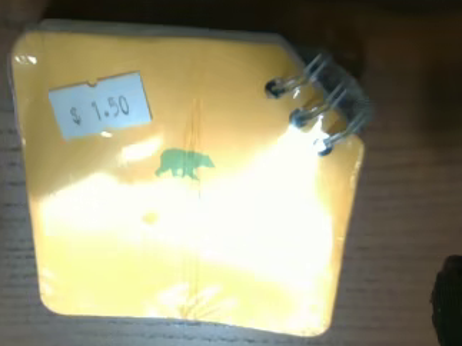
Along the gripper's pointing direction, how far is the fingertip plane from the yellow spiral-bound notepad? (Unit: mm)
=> 20 mm from the fingertips.
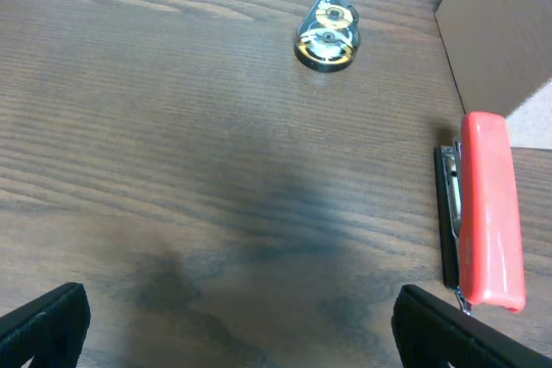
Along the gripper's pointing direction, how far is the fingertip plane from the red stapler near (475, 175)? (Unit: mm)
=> 79 mm from the fingertips.
